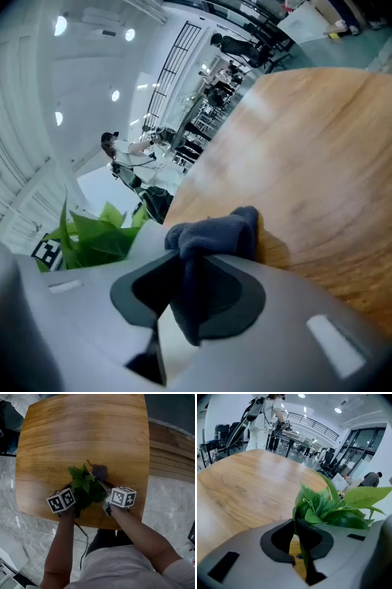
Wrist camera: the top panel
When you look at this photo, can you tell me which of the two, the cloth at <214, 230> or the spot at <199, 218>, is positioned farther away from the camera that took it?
spot at <199, 218>
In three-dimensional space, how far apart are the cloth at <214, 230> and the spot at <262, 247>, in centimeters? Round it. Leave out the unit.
6
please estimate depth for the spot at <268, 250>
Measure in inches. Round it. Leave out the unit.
4
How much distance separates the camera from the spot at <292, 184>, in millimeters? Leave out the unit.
105
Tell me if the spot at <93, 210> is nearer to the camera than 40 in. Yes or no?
No
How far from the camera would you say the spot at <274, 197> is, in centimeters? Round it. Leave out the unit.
12
